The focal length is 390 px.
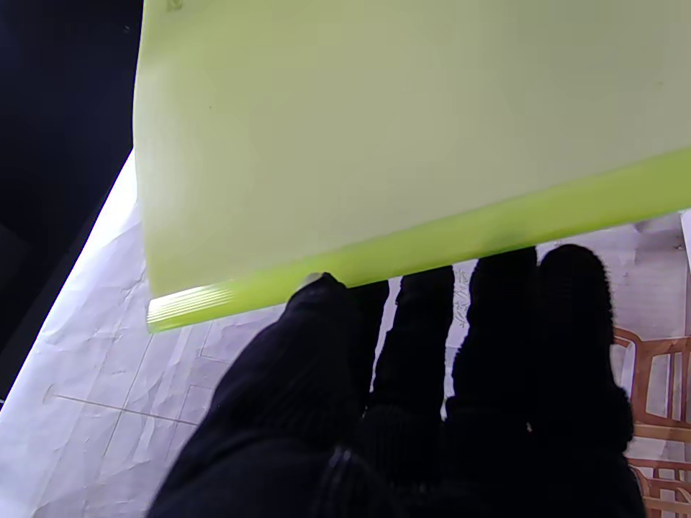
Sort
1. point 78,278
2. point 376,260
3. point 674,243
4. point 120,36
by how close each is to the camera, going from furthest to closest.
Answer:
point 120,36 → point 78,278 → point 674,243 → point 376,260

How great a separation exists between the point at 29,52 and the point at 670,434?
2883mm

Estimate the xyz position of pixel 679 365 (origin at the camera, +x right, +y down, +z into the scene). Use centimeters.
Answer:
(50.2, 15.9, 53.9)

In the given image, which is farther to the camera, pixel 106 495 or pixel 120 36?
pixel 120 36

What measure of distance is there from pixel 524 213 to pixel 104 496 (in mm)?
753

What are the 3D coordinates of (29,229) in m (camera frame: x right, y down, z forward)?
(-1.575, -0.146, 2.101)

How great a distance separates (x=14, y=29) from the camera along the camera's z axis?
6.780 feet

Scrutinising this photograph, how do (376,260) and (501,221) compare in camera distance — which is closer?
(501,221)

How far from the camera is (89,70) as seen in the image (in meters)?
2.313

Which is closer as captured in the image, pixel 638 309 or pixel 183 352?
pixel 638 309

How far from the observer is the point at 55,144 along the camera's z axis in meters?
2.187

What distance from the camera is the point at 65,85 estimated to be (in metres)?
2.225

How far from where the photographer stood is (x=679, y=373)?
537mm

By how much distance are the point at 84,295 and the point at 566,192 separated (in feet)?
2.917

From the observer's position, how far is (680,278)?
560 mm

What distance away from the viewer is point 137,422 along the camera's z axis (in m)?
0.655

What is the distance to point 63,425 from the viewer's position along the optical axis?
2.228 ft

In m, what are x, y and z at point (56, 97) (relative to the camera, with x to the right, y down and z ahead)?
(-1.490, -0.834, 2.191)

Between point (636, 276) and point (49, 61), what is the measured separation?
274.0cm

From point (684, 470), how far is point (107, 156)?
2.752 metres

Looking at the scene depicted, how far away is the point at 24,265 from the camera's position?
81.97 inches

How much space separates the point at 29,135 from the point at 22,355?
1.090 m

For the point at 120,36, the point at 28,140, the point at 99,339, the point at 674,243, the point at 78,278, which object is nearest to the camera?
the point at 674,243
